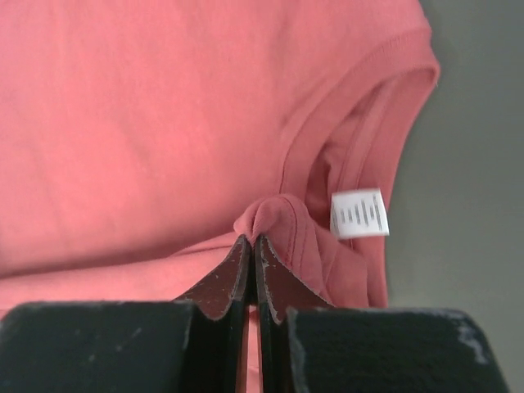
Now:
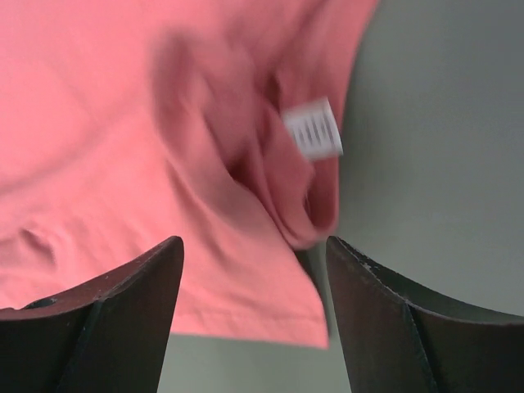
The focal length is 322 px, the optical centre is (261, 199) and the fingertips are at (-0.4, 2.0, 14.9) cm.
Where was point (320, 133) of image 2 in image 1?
[368, 216]
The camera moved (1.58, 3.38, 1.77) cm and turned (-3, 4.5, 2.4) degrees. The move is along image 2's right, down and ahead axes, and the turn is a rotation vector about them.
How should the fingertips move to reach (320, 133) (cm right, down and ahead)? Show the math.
Match in image 1: (368, 216)
Lens distortion: small
With the camera's turn undone = (368, 216) rotated by (3, -4.5, -2.4) degrees = (341, 195)
Parallax in y = 195 − 133 = 62 px
Pixels from centre = 195 − 199 = -4 px
Depth = (focal length × move down − pixels from centre × move ahead) ÷ parallax = (322 × 3.38 − (-4) × 1.77) ÷ 62 = (1088.36 − (-7.08)) ÷ 62 = 1095.44 ÷ 62 = 17.7 cm
Right of the camera = (x − centre x) × depth ÷ focal length = (320 − 261) × 17.7 ÷ 322 = 3.2 cm
Down from the camera = (y − centre y) × depth ÷ focal length = (133 − 199) × 17.7 ÷ 322 = -3.6 cm
Offset = (right, down, depth) − fingertips = (3.2, -3.6, 17.7) − (-0.4, 2.0, 14.9) = (3.6, -5.6, 2.8) cm
Is that point where the fingertips would close? no
